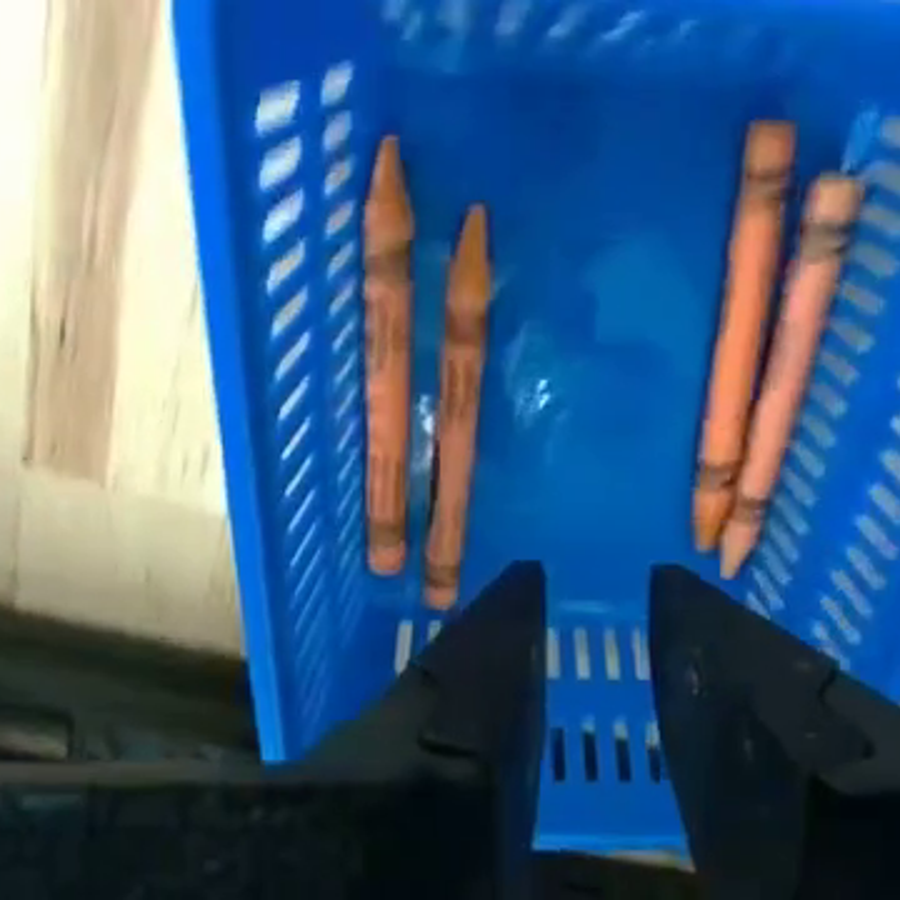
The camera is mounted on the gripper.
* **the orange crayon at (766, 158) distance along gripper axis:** 5 centimetres
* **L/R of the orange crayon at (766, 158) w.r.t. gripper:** right
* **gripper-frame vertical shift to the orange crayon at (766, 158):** up by 6 centimetres
